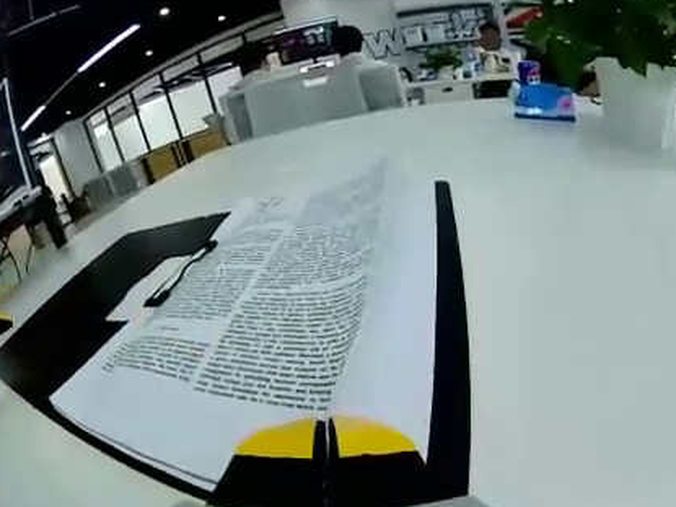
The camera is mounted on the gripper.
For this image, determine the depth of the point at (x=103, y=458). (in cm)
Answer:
12.1 cm
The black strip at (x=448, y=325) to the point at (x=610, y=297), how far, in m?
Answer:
0.096 m
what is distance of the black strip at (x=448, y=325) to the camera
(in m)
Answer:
0.163 m
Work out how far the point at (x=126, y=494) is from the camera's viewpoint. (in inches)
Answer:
4.0 in
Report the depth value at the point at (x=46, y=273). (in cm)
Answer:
48.1 cm
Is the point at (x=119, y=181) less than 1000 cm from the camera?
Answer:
yes
